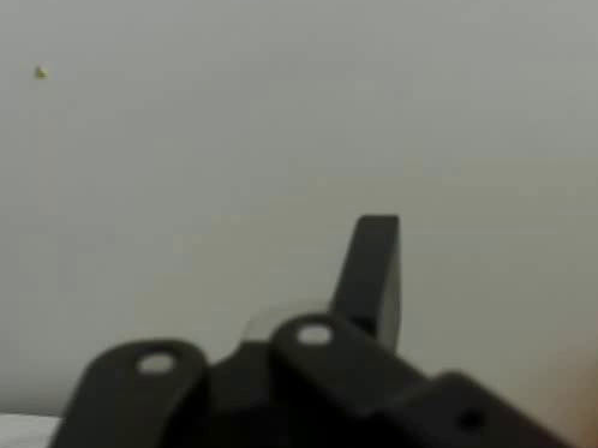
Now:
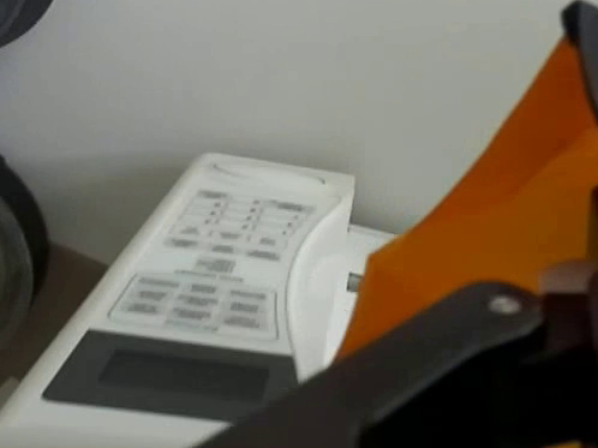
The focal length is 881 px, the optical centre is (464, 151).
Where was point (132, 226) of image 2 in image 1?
out of view
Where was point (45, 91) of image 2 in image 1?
out of view
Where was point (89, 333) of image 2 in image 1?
out of view
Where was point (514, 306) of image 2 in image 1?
on the gripper
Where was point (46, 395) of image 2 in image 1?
out of view
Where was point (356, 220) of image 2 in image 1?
out of view
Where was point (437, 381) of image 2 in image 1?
on the gripper
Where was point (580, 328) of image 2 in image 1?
on the gripper
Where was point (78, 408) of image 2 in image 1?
out of view
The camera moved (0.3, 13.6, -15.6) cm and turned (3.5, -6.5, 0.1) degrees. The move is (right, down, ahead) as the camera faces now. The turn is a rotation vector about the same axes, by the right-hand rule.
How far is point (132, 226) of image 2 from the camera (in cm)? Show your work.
In image 1: out of view, so can't triangulate
Depth ≈ 58.1 cm
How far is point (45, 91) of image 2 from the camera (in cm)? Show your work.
In image 1: out of view, so can't triangulate
Depth ≈ 55.1 cm
